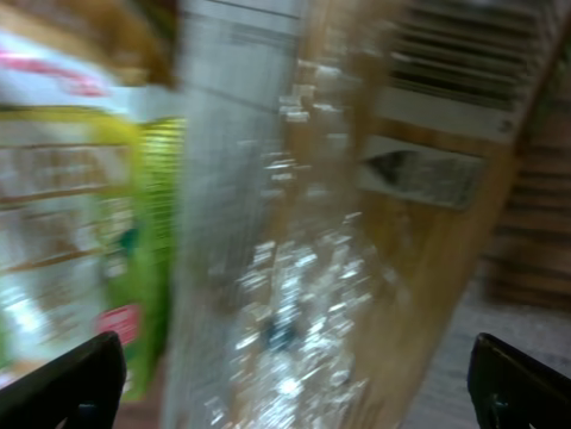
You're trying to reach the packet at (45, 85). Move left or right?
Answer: left
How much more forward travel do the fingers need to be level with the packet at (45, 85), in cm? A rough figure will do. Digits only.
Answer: 3
